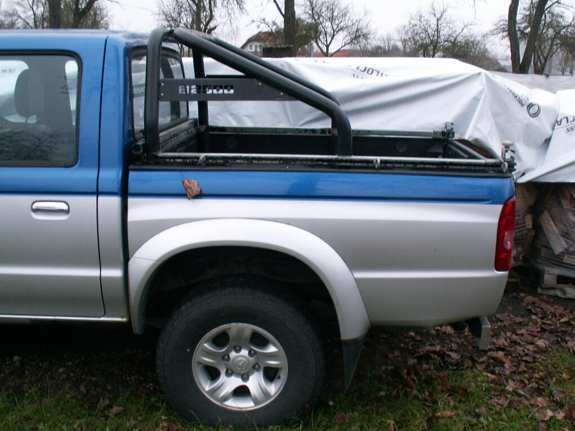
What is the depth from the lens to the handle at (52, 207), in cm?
276.4
